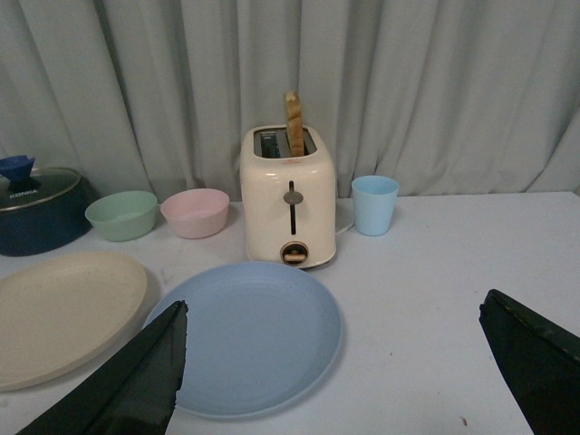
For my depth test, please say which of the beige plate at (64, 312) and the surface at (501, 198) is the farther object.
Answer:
surface at (501, 198)
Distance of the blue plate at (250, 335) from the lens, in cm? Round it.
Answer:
42
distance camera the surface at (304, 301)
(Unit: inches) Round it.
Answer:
18
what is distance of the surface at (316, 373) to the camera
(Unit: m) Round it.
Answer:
0.37
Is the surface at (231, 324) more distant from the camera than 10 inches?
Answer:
yes
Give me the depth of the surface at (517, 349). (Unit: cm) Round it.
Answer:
9
